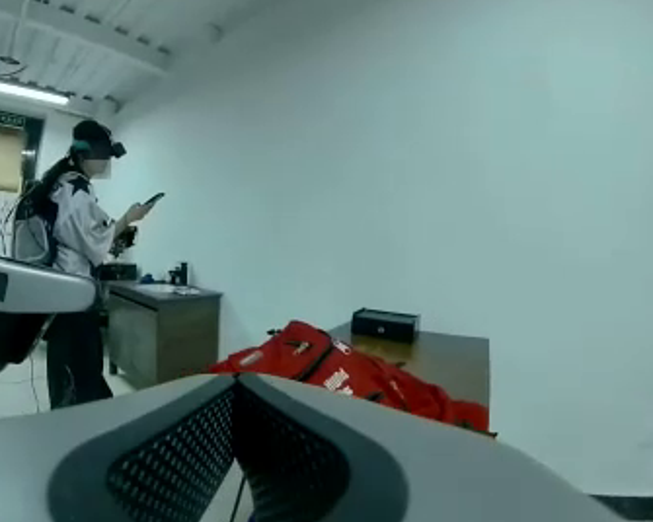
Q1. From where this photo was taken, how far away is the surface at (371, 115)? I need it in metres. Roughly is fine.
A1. ~1.4 m.

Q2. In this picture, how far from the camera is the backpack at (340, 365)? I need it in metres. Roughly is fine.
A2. ~0.6 m.

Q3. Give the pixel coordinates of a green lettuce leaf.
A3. No green lettuce leaf in view.

